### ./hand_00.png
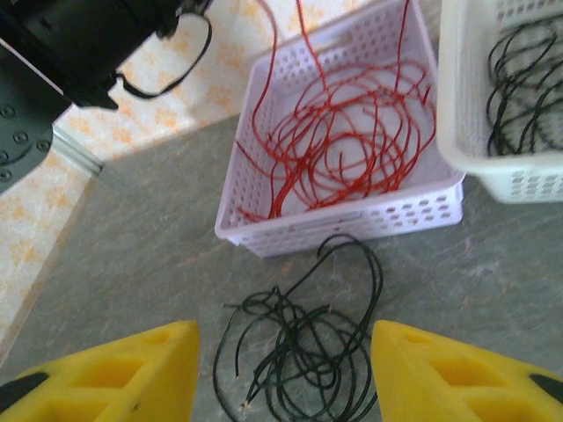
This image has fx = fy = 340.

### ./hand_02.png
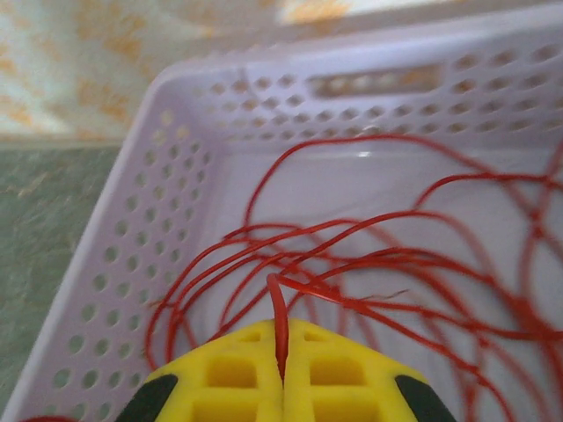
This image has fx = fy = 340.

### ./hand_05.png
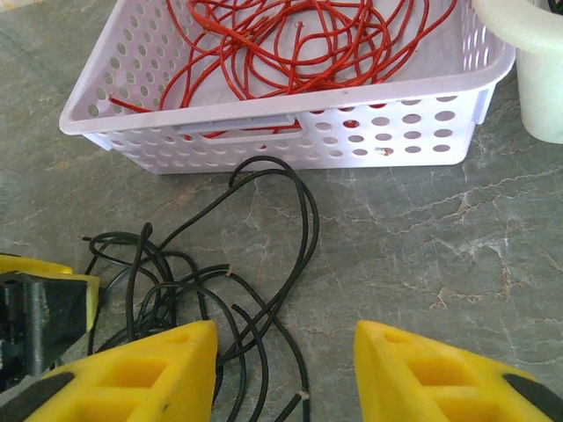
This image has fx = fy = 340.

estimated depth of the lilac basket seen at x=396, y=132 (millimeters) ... 176
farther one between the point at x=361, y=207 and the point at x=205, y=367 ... point at x=361, y=207
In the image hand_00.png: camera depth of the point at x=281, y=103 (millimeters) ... 589
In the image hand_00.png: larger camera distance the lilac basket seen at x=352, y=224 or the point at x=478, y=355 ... lilac basket seen at x=352, y=224
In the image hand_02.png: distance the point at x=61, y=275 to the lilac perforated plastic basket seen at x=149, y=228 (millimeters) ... 138
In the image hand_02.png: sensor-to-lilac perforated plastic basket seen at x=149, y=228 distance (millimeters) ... 198
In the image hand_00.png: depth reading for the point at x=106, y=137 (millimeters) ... 801
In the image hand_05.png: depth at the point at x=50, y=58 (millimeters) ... 451
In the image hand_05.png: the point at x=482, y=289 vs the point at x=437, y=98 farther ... point at x=482, y=289
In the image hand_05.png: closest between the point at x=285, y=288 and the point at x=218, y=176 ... point at x=285, y=288
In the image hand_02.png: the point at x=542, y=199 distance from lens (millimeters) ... 179
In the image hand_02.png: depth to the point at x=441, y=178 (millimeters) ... 201
